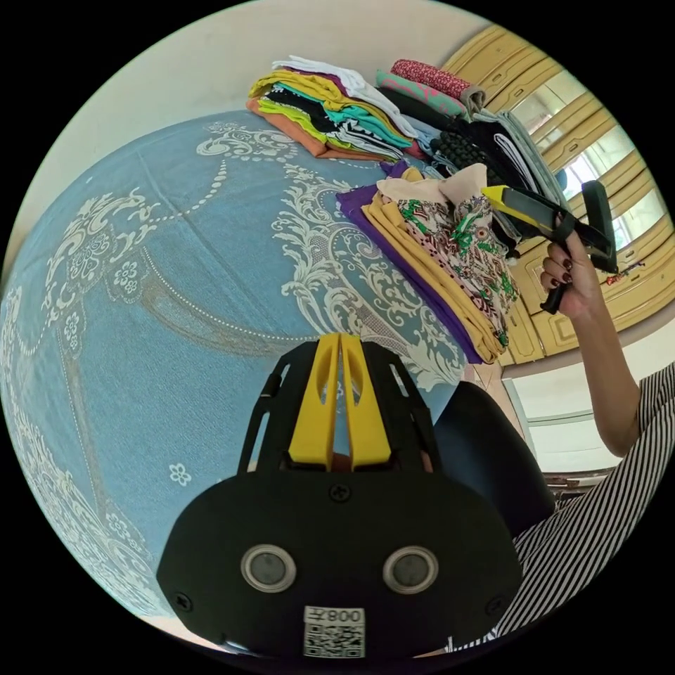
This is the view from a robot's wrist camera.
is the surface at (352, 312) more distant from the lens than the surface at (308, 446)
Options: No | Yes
Yes
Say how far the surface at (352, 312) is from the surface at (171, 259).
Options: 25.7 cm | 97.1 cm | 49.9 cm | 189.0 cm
25.7 cm
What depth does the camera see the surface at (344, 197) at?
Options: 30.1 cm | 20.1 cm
30.1 cm
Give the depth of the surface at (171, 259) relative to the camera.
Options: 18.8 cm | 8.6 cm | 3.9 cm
18.8 cm
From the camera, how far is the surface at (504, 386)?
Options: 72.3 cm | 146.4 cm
146.4 cm
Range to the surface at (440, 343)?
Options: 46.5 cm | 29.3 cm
29.3 cm
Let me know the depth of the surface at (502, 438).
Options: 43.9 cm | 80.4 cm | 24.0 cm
24.0 cm
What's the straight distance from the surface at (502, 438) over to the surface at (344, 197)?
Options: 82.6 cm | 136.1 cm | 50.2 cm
50.2 cm
